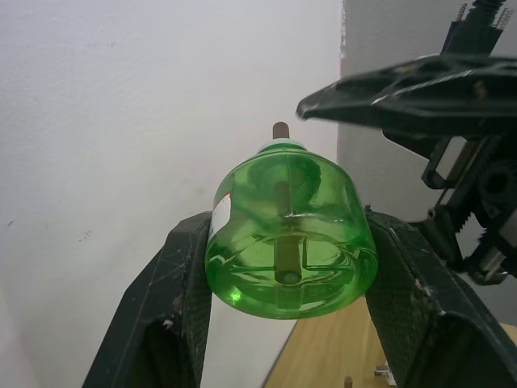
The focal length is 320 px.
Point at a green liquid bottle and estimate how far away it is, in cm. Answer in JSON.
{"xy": [292, 248], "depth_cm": 7.3}
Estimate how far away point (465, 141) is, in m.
0.109
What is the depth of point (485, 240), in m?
0.121
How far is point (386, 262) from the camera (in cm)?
7.5
